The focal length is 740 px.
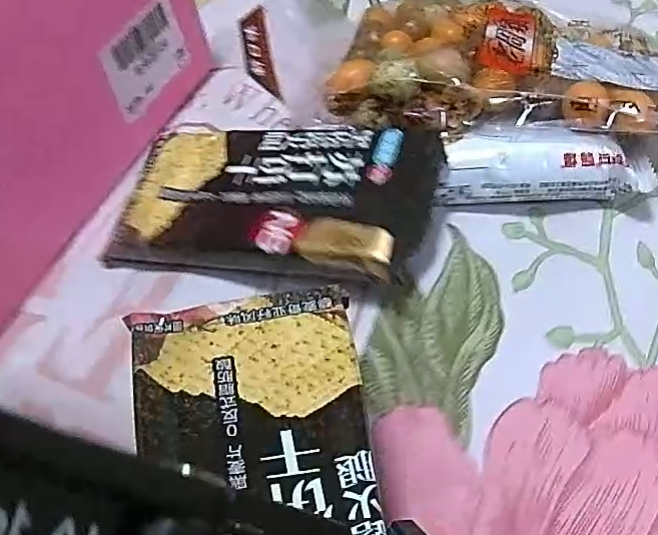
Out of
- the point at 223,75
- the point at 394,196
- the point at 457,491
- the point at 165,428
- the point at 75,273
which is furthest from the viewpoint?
the point at 223,75

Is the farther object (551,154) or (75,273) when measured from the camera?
(75,273)

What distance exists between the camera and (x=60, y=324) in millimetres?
270

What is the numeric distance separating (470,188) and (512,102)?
0.113 feet

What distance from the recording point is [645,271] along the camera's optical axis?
0.794 feet

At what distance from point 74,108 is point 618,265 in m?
0.21

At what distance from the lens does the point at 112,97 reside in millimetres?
303

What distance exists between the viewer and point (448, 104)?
25.8 centimetres

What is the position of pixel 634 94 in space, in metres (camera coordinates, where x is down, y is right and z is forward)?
(-0.064, 0.109, 0.249)

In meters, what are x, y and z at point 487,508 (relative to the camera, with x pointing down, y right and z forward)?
(0.065, 0.044, 0.196)

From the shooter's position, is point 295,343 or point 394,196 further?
point 394,196

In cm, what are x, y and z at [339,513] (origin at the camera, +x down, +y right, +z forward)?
(4.8, 0.2, 14.1)

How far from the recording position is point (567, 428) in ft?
0.69

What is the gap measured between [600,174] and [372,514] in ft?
0.54

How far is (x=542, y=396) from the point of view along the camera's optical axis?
0.22 metres

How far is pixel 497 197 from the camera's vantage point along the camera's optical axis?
10.53 inches

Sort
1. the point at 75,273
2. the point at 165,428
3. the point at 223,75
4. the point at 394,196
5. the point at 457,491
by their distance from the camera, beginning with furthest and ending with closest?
the point at 223,75 > the point at 75,273 > the point at 394,196 > the point at 457,491 > the point at 165,428

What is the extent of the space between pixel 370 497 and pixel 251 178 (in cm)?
14.5

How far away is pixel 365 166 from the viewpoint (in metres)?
0.25

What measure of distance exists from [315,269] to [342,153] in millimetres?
43

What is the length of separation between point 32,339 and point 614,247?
0.21 m

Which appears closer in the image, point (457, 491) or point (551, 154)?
point (457, 491)

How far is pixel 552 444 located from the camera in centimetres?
20.6
